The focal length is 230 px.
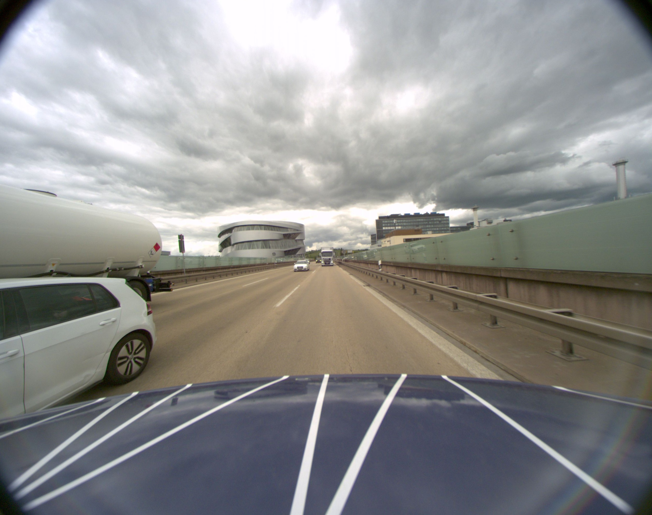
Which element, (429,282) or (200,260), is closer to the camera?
(429,282)

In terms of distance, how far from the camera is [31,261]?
4.74 metres

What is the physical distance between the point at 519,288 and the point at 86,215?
35.5 ft

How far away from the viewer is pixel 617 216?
3.16 meters

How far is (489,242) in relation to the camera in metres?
5.59

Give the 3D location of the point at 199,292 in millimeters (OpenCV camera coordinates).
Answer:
(-7141, 1797, 12834)

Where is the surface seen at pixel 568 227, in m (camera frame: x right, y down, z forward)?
(3.97, -0.54, 3.77)

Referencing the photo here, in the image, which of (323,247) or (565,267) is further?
(323,247)

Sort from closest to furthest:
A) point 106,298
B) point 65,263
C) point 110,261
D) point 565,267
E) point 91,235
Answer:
point 106,298
point 565,267
point 65,263
point 91,235
point 110,261

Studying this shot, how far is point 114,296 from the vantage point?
3120 millimetres

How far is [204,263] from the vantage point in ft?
67.1

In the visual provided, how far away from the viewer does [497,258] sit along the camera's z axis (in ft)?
18.1

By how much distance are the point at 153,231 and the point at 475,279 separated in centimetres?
1062

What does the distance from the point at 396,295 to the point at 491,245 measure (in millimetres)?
4147

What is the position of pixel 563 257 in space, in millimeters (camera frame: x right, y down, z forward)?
(4064, -39, 3947)

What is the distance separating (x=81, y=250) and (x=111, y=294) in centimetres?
416

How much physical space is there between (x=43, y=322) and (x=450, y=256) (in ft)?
28.3

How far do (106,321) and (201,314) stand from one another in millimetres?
4818

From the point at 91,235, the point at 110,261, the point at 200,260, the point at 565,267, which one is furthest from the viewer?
the point at 200,260

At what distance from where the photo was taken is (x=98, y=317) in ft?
9.60

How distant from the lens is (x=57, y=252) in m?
5.19

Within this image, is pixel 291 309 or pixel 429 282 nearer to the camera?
pixel 291 309

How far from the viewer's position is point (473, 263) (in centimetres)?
634
